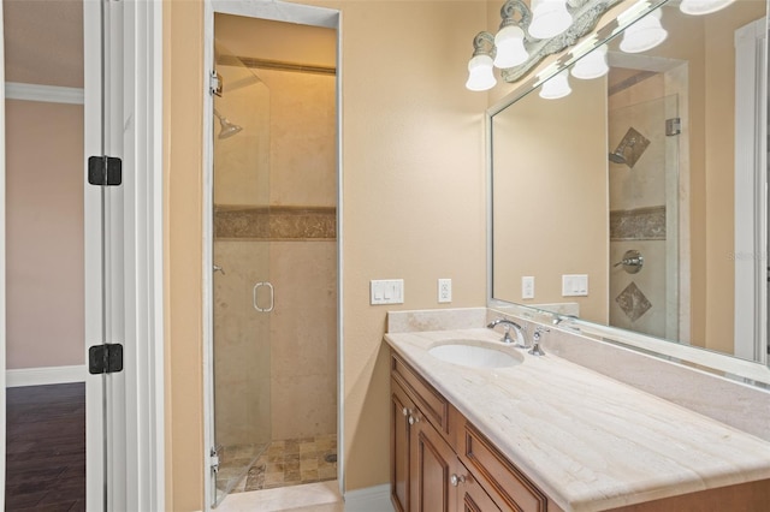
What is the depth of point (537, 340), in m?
1.512
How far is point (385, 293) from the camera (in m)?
1.869
